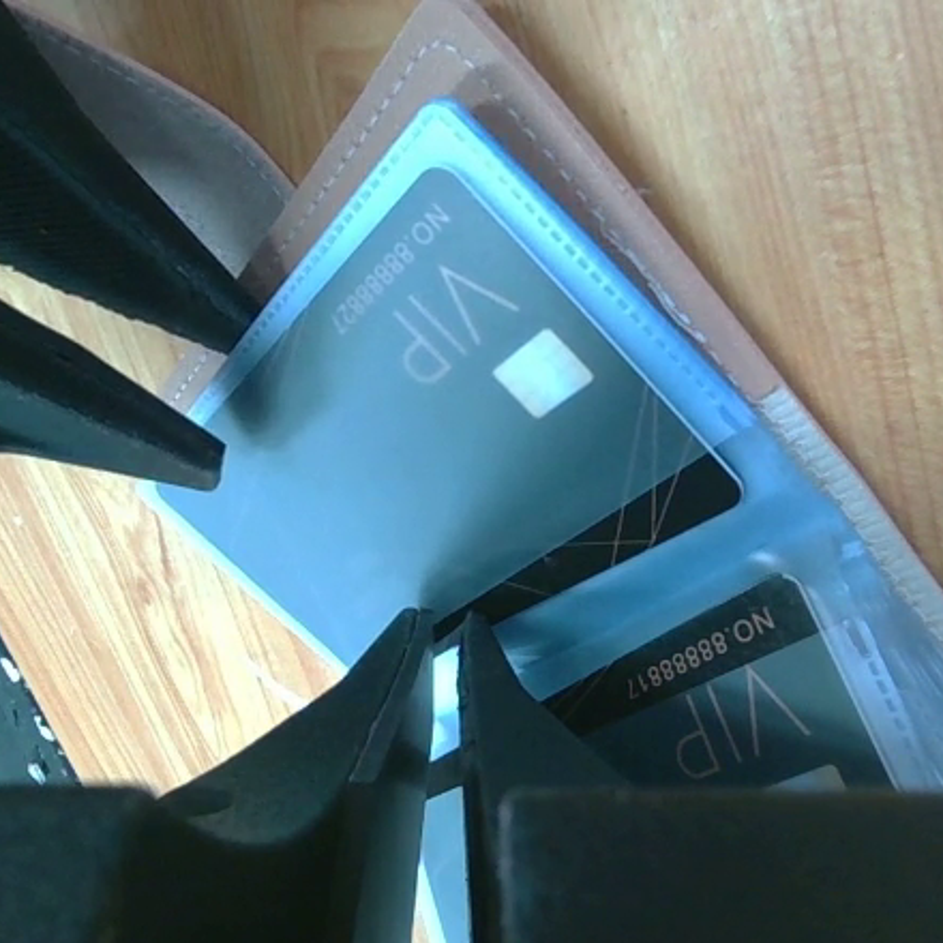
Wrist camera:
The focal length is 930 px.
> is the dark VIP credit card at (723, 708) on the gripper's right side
Yep.
